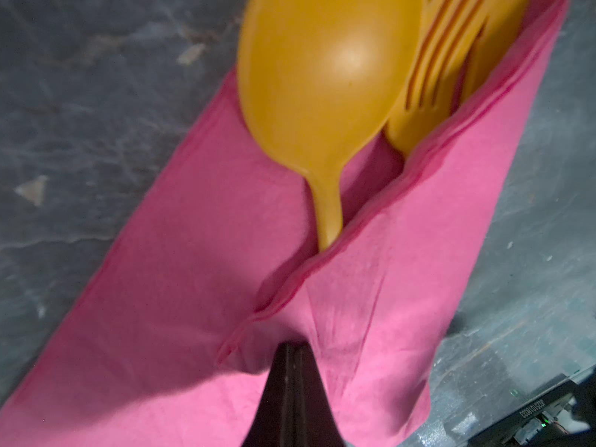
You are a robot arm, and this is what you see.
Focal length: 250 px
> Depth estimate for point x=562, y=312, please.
0.213 meters
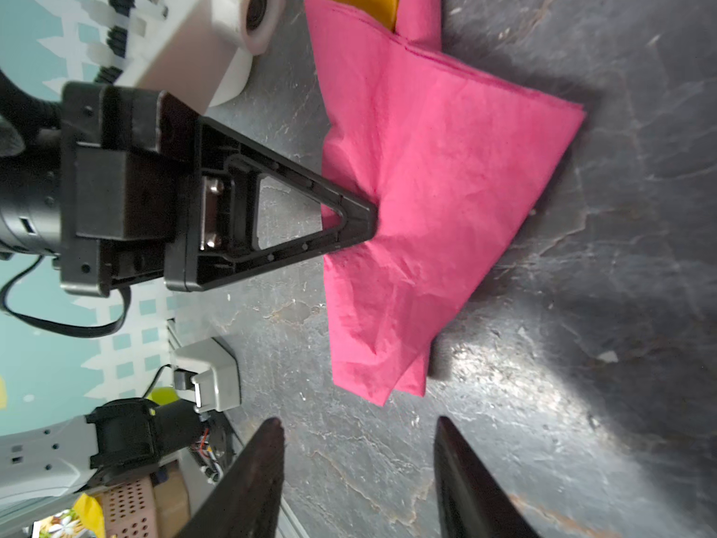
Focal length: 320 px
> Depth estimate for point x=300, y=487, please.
0.270 meters
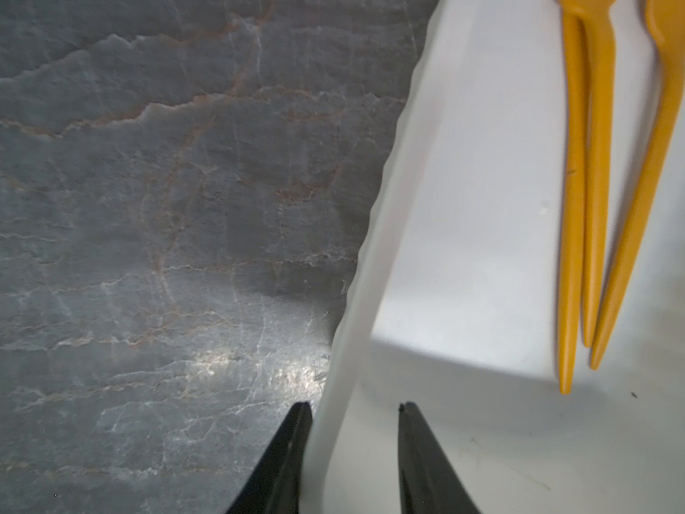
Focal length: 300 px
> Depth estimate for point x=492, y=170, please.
0.121 meters
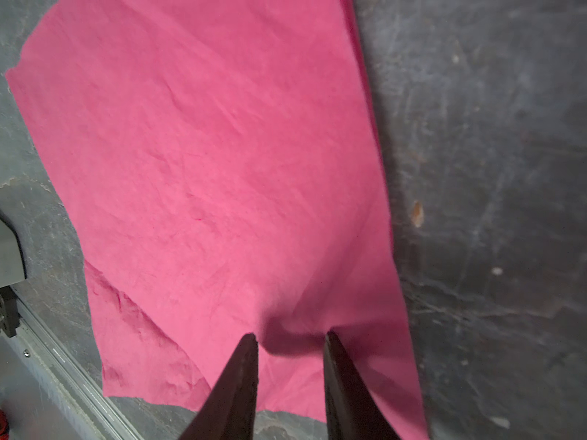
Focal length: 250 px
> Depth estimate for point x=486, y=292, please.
0.070 meters
